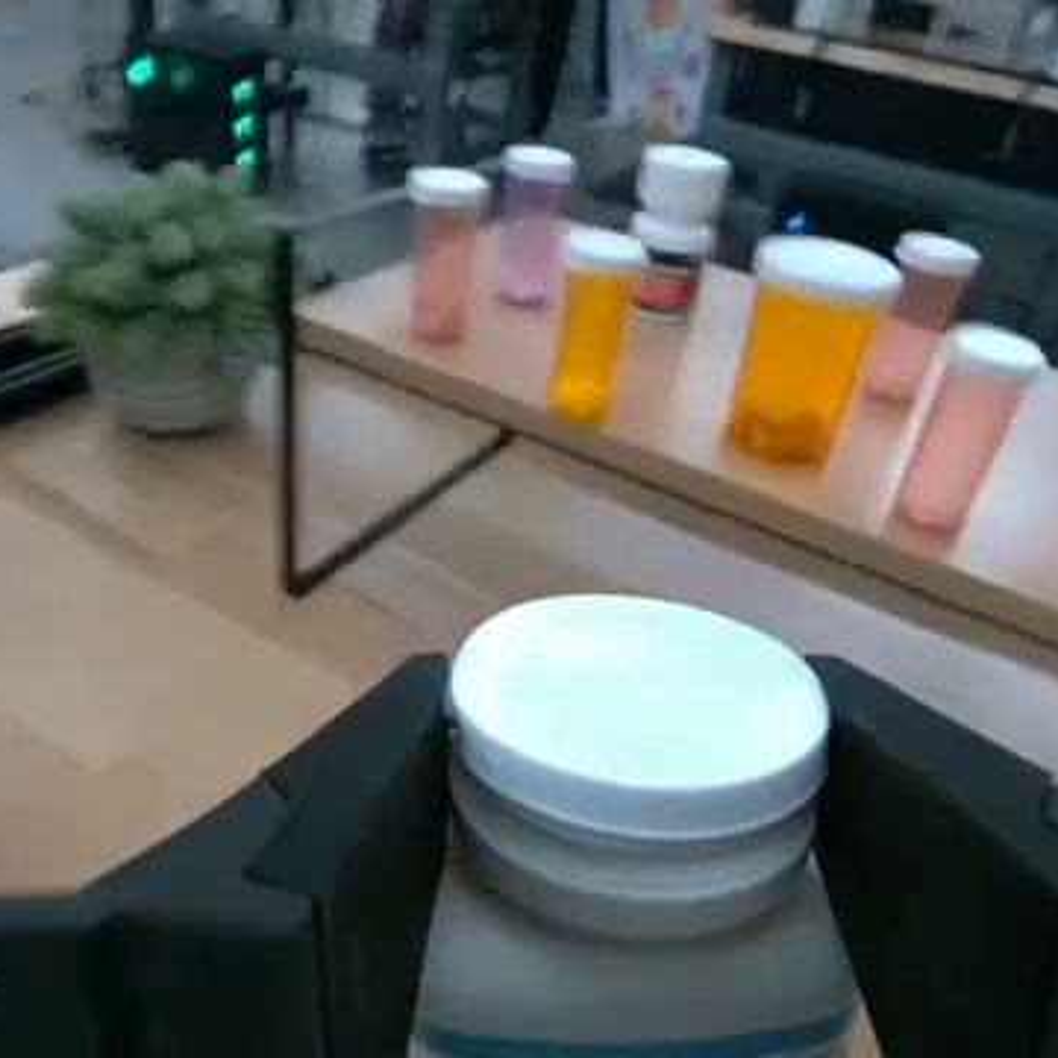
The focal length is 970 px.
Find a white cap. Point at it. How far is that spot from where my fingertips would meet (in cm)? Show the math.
Where the fingertips would meet: pixel (632, 693), depth ~ 10.9 cm
White cap: pixel (812, 265), depth ~ 30.7 cm
Forward = object depth - fingertip depth = 30.7 - 10.9 = 19.8 cm
Right of the fingertips ~ 7.7 cm
Down from the fingertips ~ -10.3 cm
Distance = sqrt(forward**2 + right**2 + down**2) = sqrt(19.8**2 + 7.7**2 + (-10.3)**2) = 23.6 cm
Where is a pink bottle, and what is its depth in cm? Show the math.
Position in the image: (994, 357)
Opposite edges: (905, 519), (1005, 333)
Apparent size = sqrt((1005 - 905)**2 + (519 - 333)**2) = 211 px
Physical size ~ 6.5 cm
Distance from the camera = focal length * physical size / apparent size = 970 * 6.5 / 211 = 29.9 cm
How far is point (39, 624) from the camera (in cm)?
43.0
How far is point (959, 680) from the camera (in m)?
0.47
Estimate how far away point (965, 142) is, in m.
2.82
